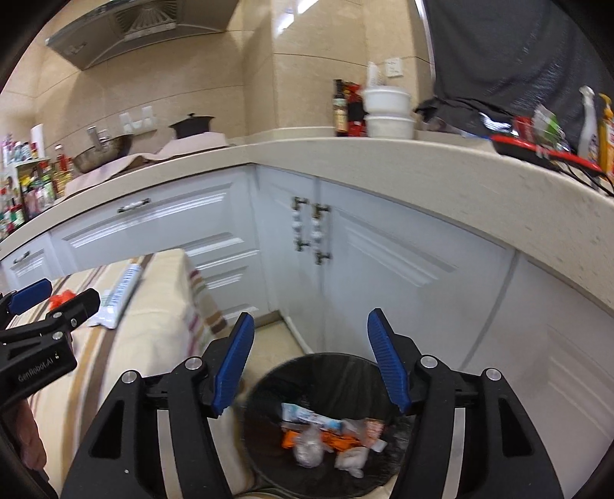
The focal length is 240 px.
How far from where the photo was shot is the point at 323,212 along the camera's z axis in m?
0.42

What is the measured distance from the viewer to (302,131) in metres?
0.79

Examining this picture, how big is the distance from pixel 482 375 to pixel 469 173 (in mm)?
141

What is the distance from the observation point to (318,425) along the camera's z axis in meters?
0.33

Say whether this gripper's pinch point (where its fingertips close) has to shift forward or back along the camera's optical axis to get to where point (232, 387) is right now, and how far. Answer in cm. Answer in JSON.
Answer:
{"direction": "back", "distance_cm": 5.2}

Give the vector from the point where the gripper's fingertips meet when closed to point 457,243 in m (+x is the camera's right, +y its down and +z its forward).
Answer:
(0.142, -0.051, 0.068)

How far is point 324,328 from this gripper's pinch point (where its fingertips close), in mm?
471

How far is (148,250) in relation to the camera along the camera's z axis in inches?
25.46

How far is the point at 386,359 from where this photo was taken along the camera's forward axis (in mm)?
88

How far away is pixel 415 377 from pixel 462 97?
2.884 ft

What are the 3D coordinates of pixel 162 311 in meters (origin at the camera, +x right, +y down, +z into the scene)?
(-0.196, 0.071, 0.263)

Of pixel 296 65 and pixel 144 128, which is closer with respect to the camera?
pixel 296 65

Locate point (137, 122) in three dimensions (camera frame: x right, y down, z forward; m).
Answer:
(-0.842, -0.662, 0.767)

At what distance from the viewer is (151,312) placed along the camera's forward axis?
0.851 feet

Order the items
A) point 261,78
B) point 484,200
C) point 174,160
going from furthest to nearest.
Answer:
point 261,78, point 174,160, point 484,200

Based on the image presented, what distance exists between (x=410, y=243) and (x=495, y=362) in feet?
0.56

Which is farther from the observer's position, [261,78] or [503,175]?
[261,78]

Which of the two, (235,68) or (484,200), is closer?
(484,200)

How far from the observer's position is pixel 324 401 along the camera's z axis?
39.3 centimetres

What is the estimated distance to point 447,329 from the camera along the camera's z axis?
9.11 inches

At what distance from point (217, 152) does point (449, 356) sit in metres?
0.74

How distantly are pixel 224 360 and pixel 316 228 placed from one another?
34.1 centimetres

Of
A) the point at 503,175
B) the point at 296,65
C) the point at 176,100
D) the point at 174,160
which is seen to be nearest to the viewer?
the point at 503,175

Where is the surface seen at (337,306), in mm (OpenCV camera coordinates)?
(56, 98, 471)

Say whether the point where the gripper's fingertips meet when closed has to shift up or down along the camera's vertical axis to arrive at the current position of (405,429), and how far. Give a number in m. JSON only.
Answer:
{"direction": "down", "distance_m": 0.204}

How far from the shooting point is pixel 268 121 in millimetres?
814

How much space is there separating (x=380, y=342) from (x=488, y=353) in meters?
0.19
